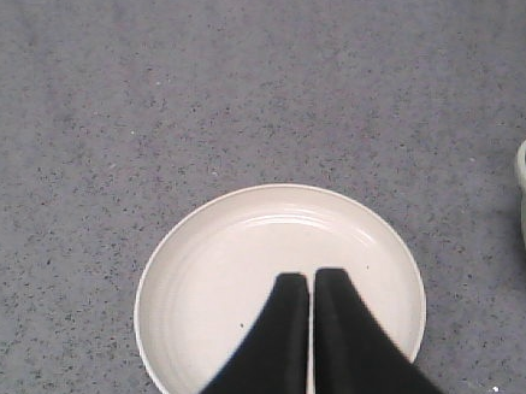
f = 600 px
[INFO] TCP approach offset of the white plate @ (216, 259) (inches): 11.1
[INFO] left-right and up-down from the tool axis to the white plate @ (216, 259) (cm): 6.5 left; 15.9 down
